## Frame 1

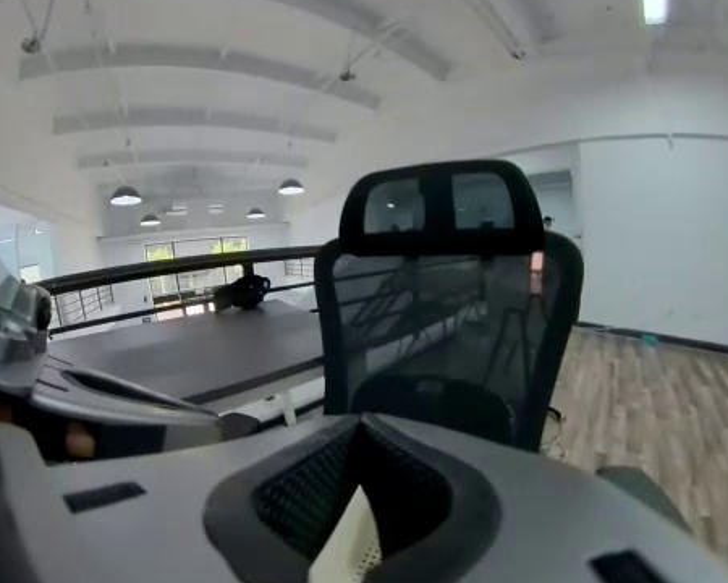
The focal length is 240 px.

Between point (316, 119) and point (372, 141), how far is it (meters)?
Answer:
The Euclidean distance from point (372, 141) to point (316, 119) measures 1.18 metres.
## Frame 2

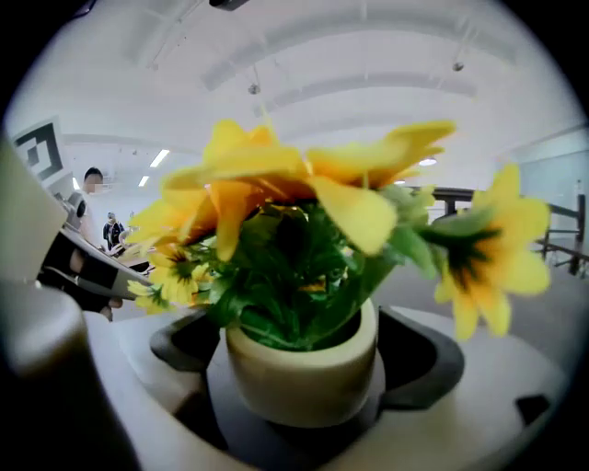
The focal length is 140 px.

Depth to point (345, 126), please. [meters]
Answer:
The range from the camera to point (345, 126) is 3.30 metres.
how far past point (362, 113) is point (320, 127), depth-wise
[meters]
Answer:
The difference in camera distance, point (320, 127) minus point (362, 113), is 0.63 metres.
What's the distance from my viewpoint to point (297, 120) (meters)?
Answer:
The z-distance from the camera to point (297, 120) is 3.17 metres.
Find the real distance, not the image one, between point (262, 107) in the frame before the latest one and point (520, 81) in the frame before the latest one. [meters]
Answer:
Point (262, 107) in the frame before the latest one and point (520, 81) in the frame before the latest one are 3.96 metres apart.
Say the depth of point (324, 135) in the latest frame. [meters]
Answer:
Along the camera's viewing axis, point (324, 135) in the latest frame is 3.71 metres out.
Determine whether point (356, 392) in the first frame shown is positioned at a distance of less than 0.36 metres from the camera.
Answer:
Nope
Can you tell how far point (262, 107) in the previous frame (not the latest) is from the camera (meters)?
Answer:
The camera sees point (262, 107) in the previous frame (not the latest) at a depth of 3.47 metres.
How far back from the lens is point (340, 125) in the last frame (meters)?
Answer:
Point (340, 125) in the last frame lies at roughly 3.29 metres from the camera.
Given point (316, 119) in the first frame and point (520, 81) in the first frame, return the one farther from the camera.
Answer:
Out of point (316, 119) in the first frame and point (520, 81) in the first frame, the one further from the camera is point (316, 119) in the first frame.
